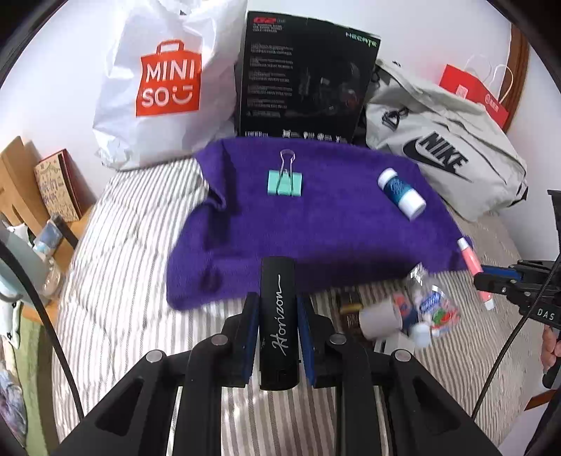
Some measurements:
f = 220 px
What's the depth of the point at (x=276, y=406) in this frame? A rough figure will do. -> About 13 cm
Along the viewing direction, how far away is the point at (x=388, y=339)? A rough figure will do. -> About 15 cm
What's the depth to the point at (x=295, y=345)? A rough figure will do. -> About 11 cm
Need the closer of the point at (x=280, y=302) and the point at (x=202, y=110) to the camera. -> The point at (x=280, y=302)
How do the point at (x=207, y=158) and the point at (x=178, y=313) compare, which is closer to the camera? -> The point at (x=178, y=313)
